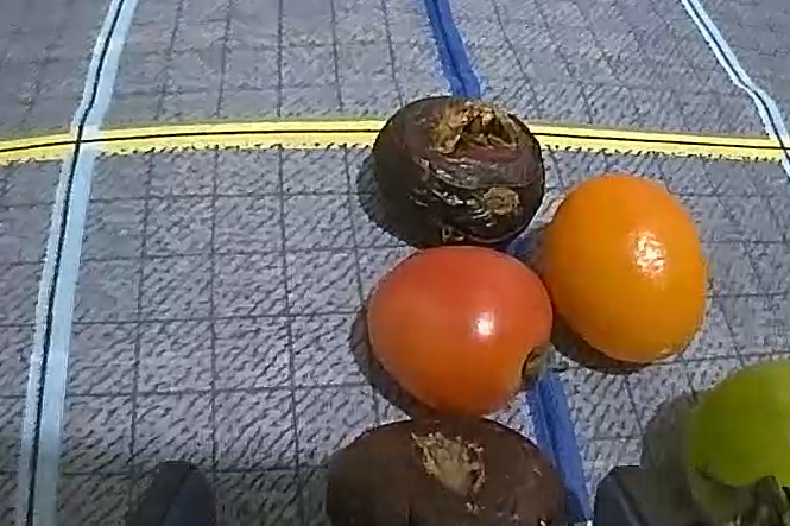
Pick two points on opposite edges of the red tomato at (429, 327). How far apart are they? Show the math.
Actual span ≈ 3.5 cm
Edges: (363, 322), (550, 337)
Span in pixels = √((550 - 363)² + (337 - 322)²) = 188 px
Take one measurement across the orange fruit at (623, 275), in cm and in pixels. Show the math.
Actual span ≈ 4.0 cm
Edges: (593, 177), (650, 364)
Span in pixels = √((650 - 593)² + (364 - 177)²) = 195 px
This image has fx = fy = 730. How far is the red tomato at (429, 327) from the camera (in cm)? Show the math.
Distance = focal length · actual span / span in pixels = 730 · 3.5 / 188 = 13.6 cm
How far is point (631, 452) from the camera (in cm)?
14.2
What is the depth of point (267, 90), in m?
0.19
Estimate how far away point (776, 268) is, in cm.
17.7
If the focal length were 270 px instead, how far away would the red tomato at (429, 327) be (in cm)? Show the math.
Distance = focal length · actual span / span in pixels = 270 · 3.5 / 188 = 5.0 cm
